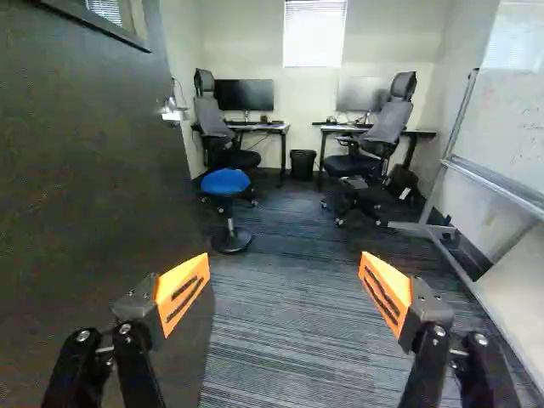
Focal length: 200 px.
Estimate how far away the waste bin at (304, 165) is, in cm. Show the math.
True size ≈ 30.5 cm
Endpoints: (291, 165), (313, 165)
Size in the image = 313 - 291 = 22 px
Depth = focal length · true size / size in the image = 200 · 30.5 / 22 = 277.3 cm
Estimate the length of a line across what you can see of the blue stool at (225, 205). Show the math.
True size ≈ 60.8 cm
Endpoints: (225, 168), (227, 252)
Size in the image = √((227 - 225)² + (252 - 168)²) = 84 px
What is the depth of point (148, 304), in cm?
11.5
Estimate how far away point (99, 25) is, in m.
0.27
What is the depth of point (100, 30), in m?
0.28
